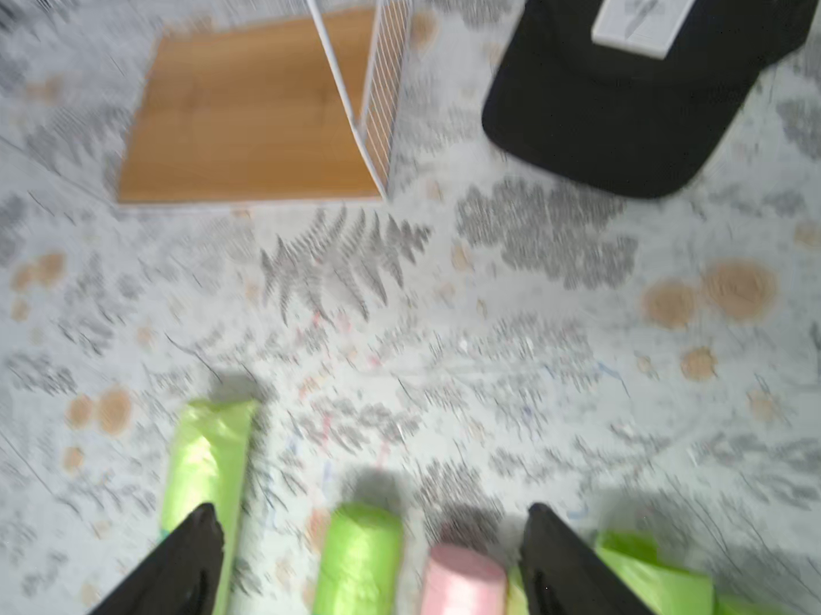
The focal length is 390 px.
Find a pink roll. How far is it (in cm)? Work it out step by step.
Position in the image: (462, 611)
Edges: (422, 595), (504, 602)
Apparent size = sqrt((504 - 422)**2 + (602 - 595)**2) = 82 px
Physical size ~ 4.6 cm
Distance = focal length * physical size / apparent size = 390 * 4.6 / 82 = 21.9 cm
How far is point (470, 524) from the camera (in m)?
0.262
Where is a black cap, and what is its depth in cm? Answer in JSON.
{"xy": [619, 119], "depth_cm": 27.7}
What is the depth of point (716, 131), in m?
0.273
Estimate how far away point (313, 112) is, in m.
0.362
